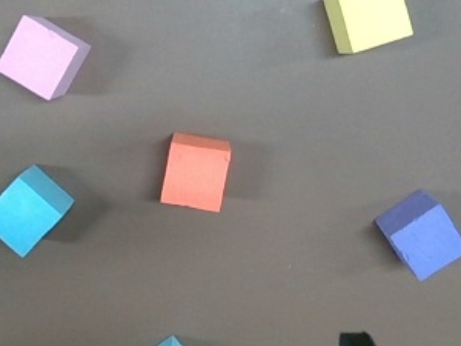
Q: Moving the pink block at (42, 57) toward the orange block at (198, 160): is that a move to the left or to the right in this view?
a) left b) right
A: b
Q: In the image, does the pink block at (42, 57) appear up or down from the cyan block at (33, 206)?
a) down b) up
A: b
Q: with the orange block at (198, 160) as reference, is the pink block at (42, 57) up or down in the image
a) up b) down
A: a
Q: To get to the orange block at (198, 160), must the cyan block at (33, 206) move right or left in the picture?
a) right b) left
A: a
Q: Does the cyan block at (33, 206) have a width below 4.6 centimetres?
a) Yes b) No
A: b
